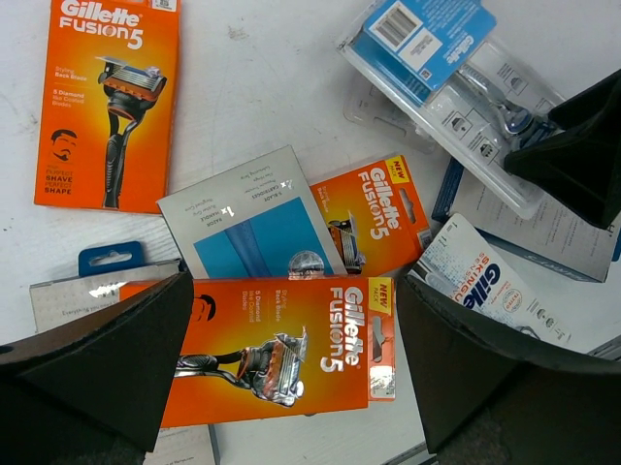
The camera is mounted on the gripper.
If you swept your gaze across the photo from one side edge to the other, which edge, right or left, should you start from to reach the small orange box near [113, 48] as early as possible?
left
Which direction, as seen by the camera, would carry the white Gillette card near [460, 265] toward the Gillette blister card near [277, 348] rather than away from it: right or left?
left
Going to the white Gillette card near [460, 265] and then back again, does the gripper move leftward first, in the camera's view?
no
